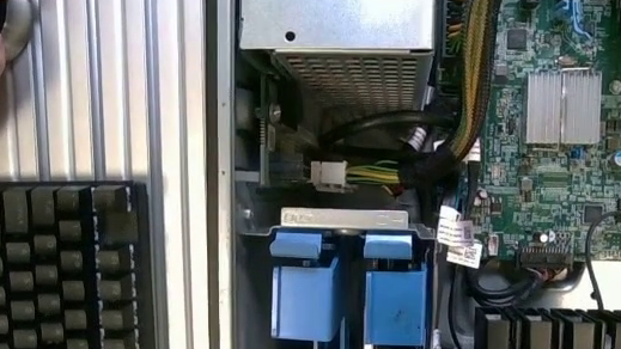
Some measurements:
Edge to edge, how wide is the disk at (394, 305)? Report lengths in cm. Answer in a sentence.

Side to side, the width of the disk at (394, 305) is about 2.1 centimetres.

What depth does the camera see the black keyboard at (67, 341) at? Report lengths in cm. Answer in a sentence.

The distance from the camera to the black keyboard at (67, 341) comes out to 30.3 centimetres.

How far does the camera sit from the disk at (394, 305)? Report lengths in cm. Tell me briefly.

The disk at (394, 305) is at a depth of 16.6 centimetres.

